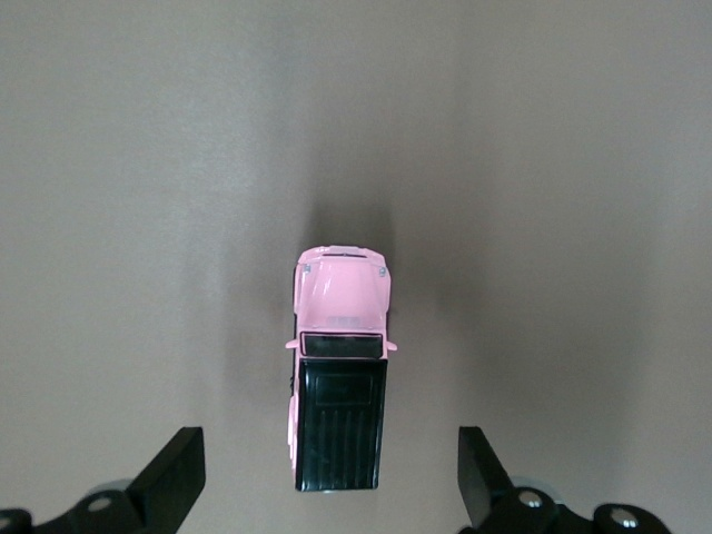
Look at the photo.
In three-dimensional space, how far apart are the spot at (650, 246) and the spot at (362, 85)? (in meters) 0.207 meters
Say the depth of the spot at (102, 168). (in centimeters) 22.6 centimeters
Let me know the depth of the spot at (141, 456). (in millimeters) 253 millimeters
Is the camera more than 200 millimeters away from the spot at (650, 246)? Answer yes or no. yes
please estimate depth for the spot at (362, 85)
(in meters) 0.236 meters
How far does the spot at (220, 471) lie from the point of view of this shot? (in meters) 0.260 meters
